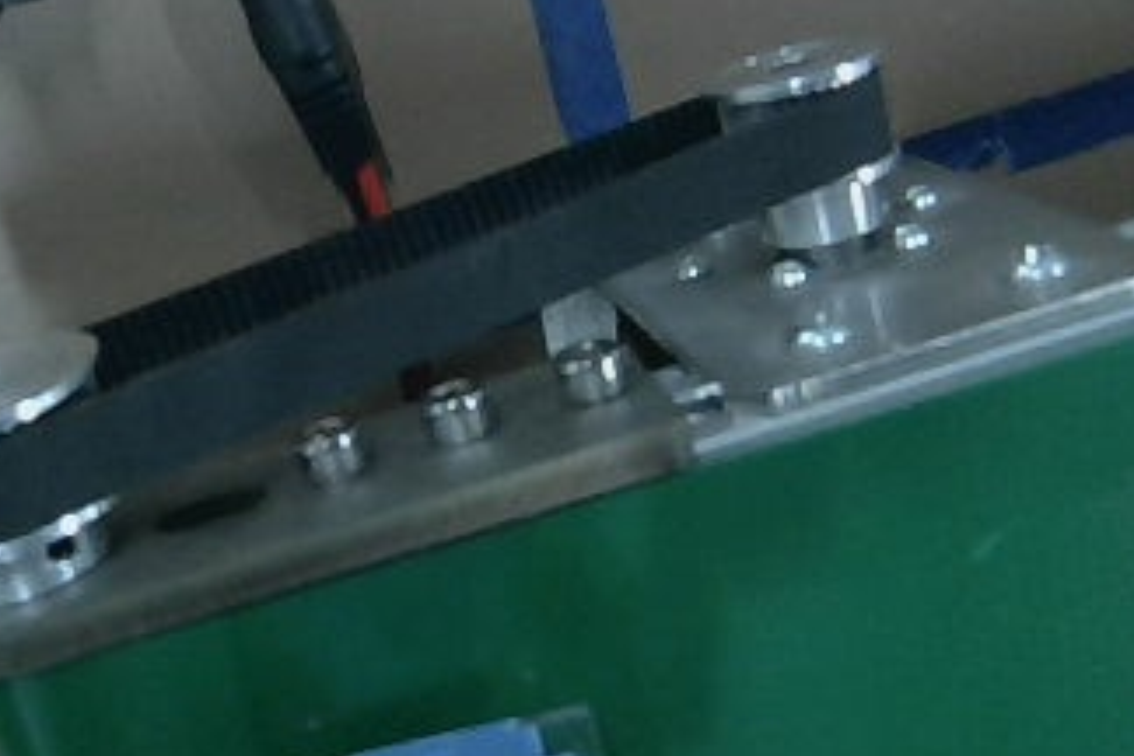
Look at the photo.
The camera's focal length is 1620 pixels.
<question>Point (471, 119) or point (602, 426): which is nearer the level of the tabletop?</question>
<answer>point (471, 119)</answer>
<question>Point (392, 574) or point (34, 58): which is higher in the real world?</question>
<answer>point (392, 574)</answer>
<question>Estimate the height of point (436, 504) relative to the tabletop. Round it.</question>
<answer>7 centimeters</answer>
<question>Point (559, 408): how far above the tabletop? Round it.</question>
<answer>6 centimeters</answer>
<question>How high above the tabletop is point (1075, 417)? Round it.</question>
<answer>7 centimeters</answer>
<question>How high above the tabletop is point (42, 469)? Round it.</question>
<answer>7 centimeters</answer>
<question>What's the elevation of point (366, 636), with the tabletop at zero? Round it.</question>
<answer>7 centimeters</answer>
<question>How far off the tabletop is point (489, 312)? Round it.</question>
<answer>6 centimeters</answer>
